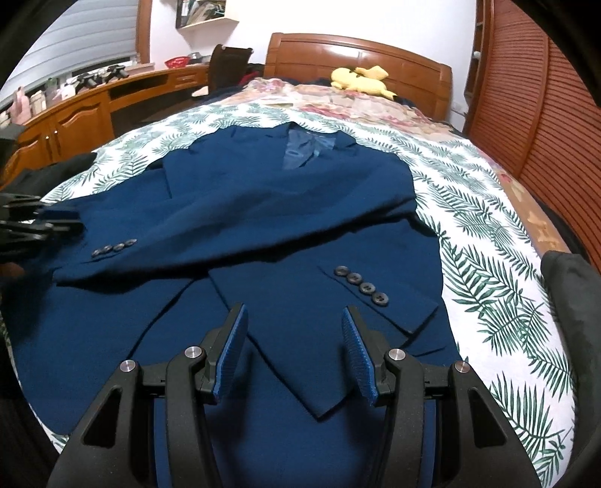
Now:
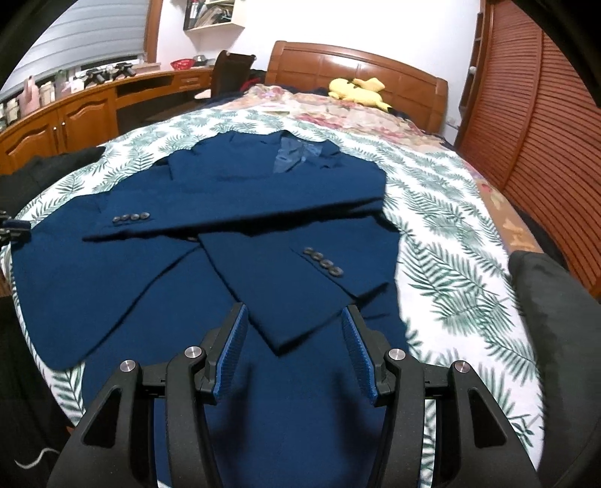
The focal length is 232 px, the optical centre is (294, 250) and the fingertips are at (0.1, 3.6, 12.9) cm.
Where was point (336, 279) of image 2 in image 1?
[381, 309]
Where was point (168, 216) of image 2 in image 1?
[160, 238]
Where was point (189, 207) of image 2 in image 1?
[188, 220]
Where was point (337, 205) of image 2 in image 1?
[369, 209]
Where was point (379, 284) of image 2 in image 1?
[431, 311]
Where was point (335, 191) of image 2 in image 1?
[363, 191]
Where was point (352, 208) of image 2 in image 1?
[385, 211]
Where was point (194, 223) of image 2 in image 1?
[194, 243]
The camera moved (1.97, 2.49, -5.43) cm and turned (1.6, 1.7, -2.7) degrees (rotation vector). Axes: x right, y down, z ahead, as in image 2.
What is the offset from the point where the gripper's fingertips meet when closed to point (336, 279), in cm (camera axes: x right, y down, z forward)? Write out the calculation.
In image 1: (381, 309)
Lens distortion: too large to triangulate
Depth by eye ≈ 21.6 cm
Right of the camera = (x - centre x) · depth / focal length = (336 - 294) · 21.6 / 232 = 3.9 cm
Down from the camera = (y - centre y) · depth / focal length = (279 - 250) · 21.6 / 232 = 2.7 cm
From the fingertips = (right, down, depth) - fingertips = (3.9, 2.7, 21.6) - (0.1, 3.6, 12.9) = (3.8, -0.9, 8.7) cm
Would the fingertips close on that exact spot? no
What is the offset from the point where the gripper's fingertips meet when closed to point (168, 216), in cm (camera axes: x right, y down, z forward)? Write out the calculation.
In image 1: (160, 238)
Lens distortion: too large to triangulate
Depth by eye ≈ 25.4 cm
Right of the camera ≈ -15.7 cm
Down from the camera ≈ -4.2 cm
From the fingertips = (right, down, depth) - fingertips = (-15.7, -4.2, 25.4) - (0.1, 3.6, 12.9) = (-15.8, -7.8, 12.5) cm
Would the fingertips close on that exact spot? no
